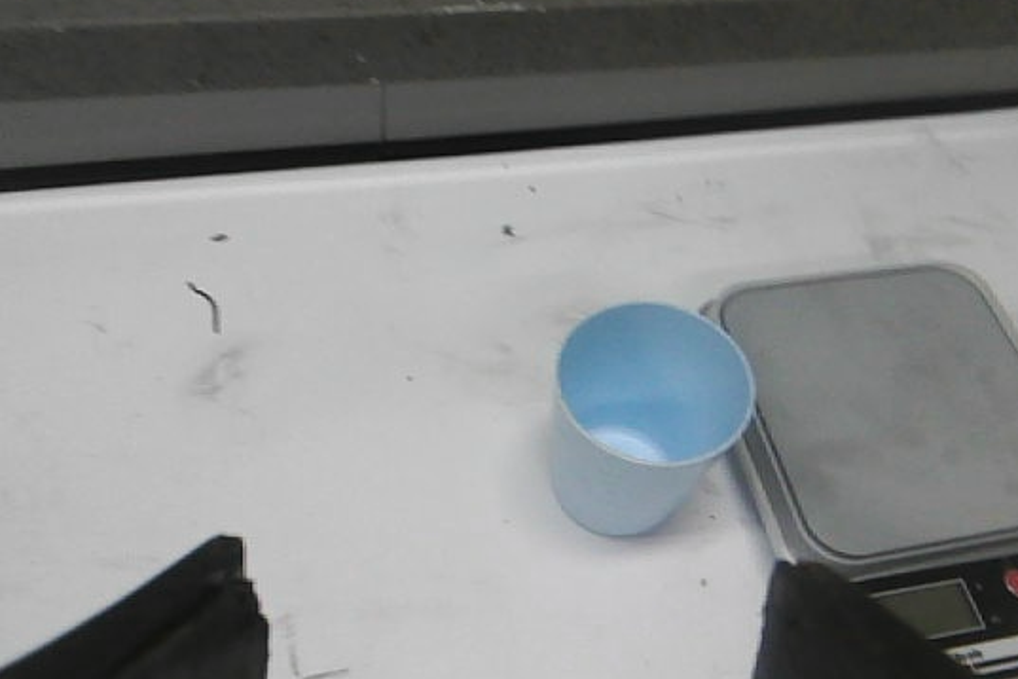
the cup grip opening: 7.0 cm
distance camera to the cup: 40.2 cm
